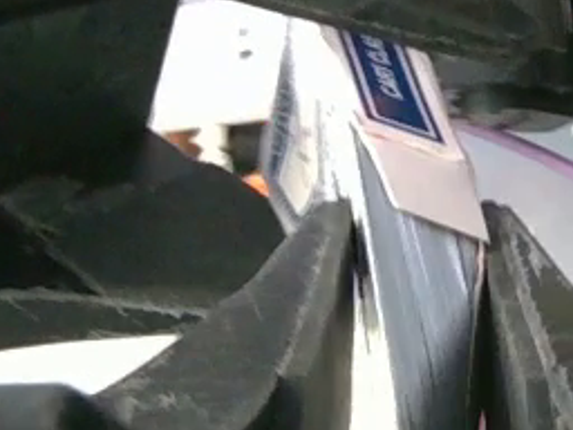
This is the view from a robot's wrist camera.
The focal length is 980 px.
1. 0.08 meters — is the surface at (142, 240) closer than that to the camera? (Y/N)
N.
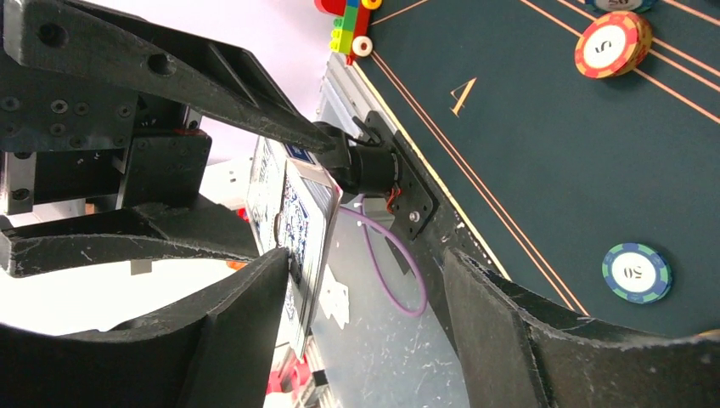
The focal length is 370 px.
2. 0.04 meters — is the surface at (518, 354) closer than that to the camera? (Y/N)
N.
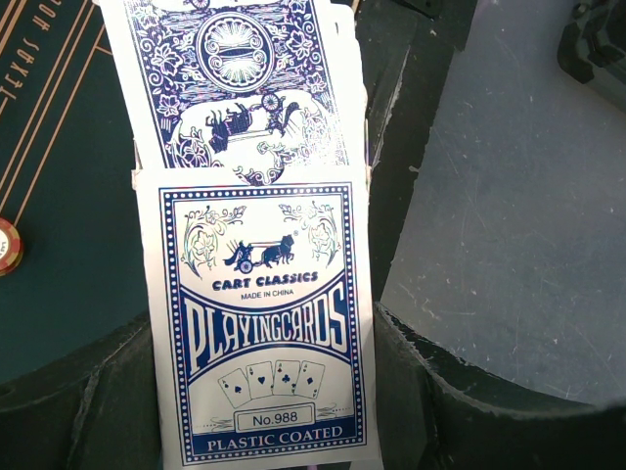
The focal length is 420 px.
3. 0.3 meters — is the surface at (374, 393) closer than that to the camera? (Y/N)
Y.
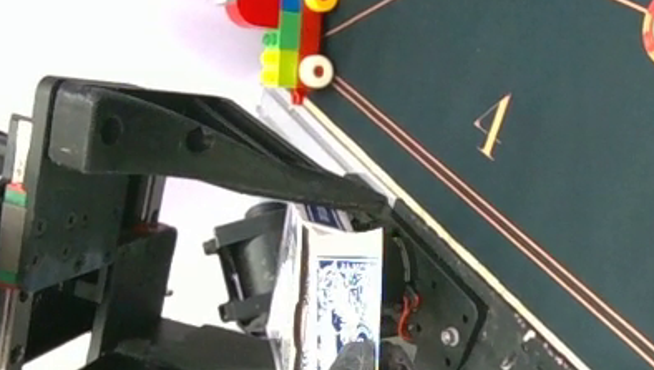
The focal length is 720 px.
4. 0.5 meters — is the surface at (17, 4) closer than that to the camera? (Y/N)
N.
